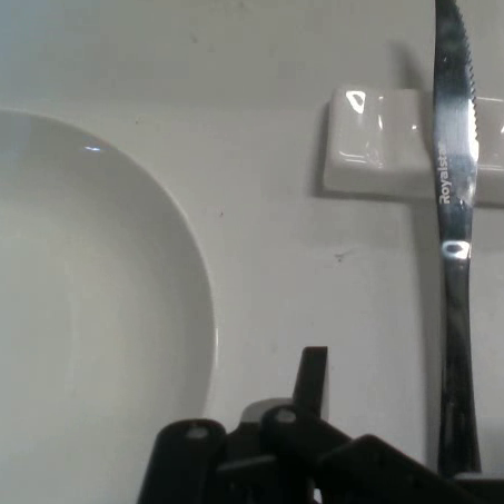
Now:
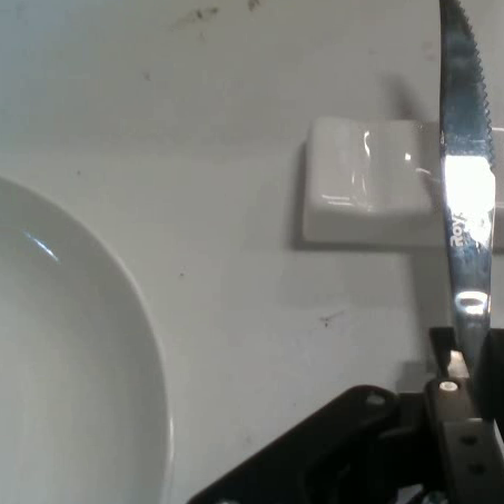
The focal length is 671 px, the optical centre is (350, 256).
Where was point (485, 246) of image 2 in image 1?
[468, 204]
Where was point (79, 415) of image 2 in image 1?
[139, 324]
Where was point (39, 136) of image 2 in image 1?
[100, 89]
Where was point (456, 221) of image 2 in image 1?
[445, 183]
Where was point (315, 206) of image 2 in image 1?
[334, 161]
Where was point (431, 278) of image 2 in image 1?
[429, 226]
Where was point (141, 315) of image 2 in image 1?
[191, 246]
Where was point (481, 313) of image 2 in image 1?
[463, 258]
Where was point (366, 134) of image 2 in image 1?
[380, 100]
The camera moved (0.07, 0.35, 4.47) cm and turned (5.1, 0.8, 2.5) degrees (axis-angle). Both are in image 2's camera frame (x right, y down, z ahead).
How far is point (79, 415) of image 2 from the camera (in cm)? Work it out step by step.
Same point in image 1: (139, 324)
Lens distortion: small
Without the rotation = (139, 324) rotated by (-5.1, -0.8, -2.5) degrees = (130, 395)
Shift in x = 130 - 79 = 51 px
Pixels from centre = 130 - 350 = -220 px
Depth = (focal length * move right - pixels from centre * move ahead) / shift = (671 * 0.07 - (-220) * 4.47) / 51 = (46.97 - (-983.4)) / 51 = 1030.37 / 51 = 20.2 cm
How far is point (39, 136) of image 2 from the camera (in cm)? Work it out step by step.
Same point in image 1: (100, 89)
Lens distortion: small
Without the rotation = (100, 89) rotated by (-5.1, -0.8, -2.5) degrees = (88, 162)
Shift in x = 88 - 39 = 49 px
Pixels from centre = 88 - 350 = -262 px
Depth = (focal length * move right - pixels from centre * move ahead) / shift = (671 * 0.07 - (-262) * 4.47) / 49 = (46.97 - (-1171.14)) / 49 = 1218.11 / 49 = 24.9 cm
